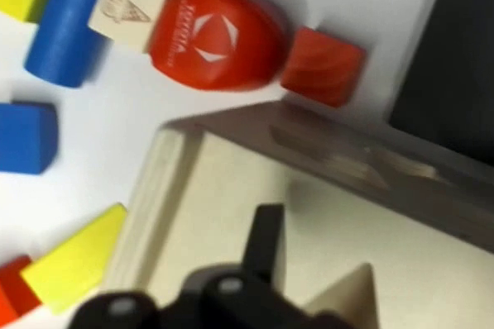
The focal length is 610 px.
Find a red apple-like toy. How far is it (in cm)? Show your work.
Location: (219, 38)
Edges: (158, 19), (283, 64)
Apparent size = sqrt((283 - 158)^2 + (64 - 19)^2) = 133 px
Actual size: about 5.7 cm
Depth = focal length * actual size / apparent size = 610 * 5.7 / 133 = 26.1 cm
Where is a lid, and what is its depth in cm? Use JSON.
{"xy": [460, 297], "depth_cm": 16.4}
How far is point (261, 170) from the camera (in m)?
0.167
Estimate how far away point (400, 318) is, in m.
0.168
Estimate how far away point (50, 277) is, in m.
0.309
